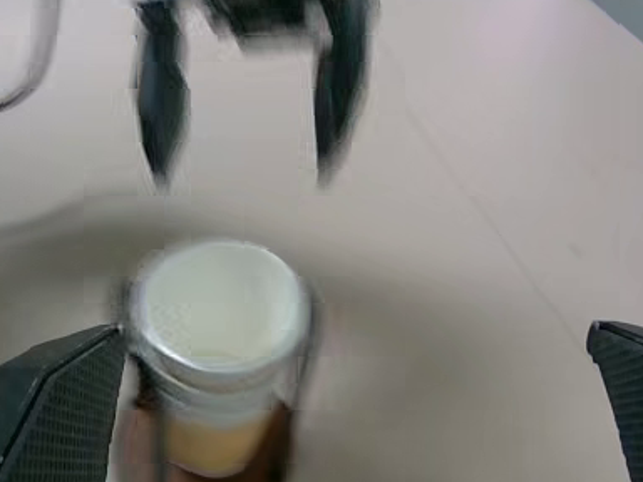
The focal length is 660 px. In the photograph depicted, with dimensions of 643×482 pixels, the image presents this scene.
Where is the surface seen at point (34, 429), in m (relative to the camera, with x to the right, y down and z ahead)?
(-0.030, 0.020, 0.067)

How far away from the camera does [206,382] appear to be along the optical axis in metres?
0.242

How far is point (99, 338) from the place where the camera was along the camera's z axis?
9.2 cm

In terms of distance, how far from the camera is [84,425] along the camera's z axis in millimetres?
83

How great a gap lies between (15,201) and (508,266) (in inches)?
14.66

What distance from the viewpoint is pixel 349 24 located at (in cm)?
27.1

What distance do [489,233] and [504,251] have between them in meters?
0.021

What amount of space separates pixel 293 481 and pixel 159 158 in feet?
0.652

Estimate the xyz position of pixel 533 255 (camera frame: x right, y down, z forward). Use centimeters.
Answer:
(16.9, 1.2, 54.2)

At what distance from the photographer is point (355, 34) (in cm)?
27.2

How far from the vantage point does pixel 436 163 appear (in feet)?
1.968

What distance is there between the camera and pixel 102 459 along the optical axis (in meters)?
0.090

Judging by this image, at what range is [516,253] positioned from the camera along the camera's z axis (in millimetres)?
540

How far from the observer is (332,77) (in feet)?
0.904

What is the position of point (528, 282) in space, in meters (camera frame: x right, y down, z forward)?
(0.158, 0.032, 0.517)
